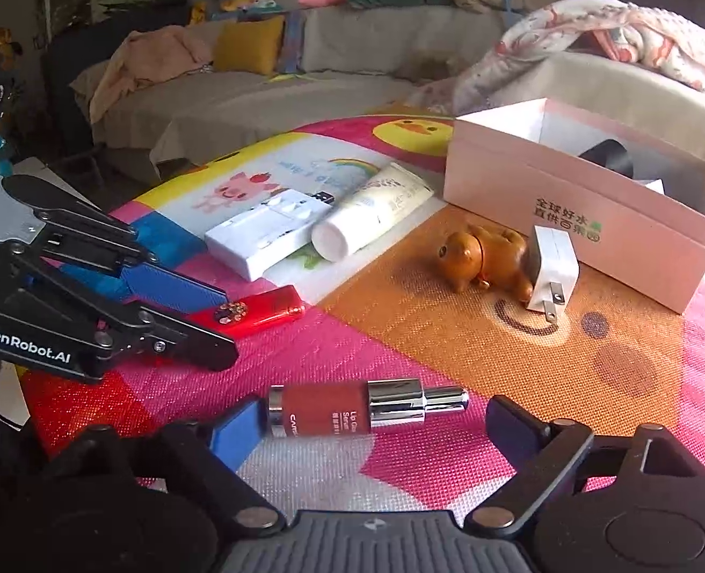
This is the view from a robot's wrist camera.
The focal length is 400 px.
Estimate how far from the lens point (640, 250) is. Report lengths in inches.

roughly 7.8 inches

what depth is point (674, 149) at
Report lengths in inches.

roughly 11.1 inches

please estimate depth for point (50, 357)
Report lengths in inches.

roughly 4.0 inches

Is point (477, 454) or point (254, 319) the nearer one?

point (477, 454)

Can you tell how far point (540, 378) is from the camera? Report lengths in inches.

roughly 6.6 inches

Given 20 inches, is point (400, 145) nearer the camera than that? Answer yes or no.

yes

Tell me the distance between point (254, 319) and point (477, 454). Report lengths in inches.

roughly 4.7 inches

